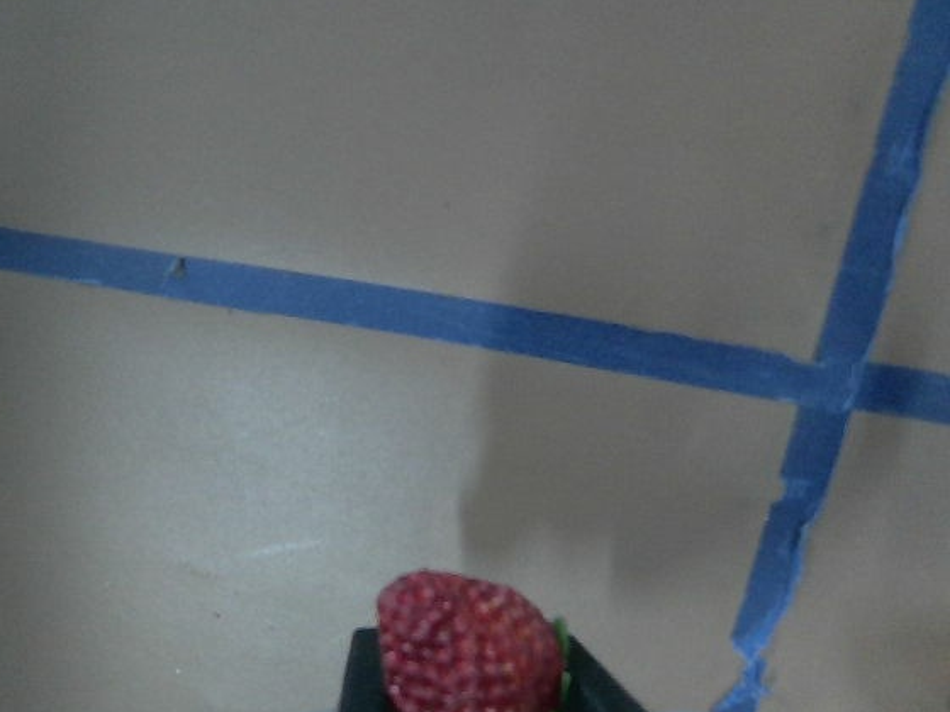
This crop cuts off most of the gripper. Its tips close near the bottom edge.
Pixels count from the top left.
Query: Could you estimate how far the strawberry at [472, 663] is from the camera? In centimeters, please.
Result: 12.8
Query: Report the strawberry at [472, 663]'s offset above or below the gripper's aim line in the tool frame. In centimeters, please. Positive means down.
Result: -1.7
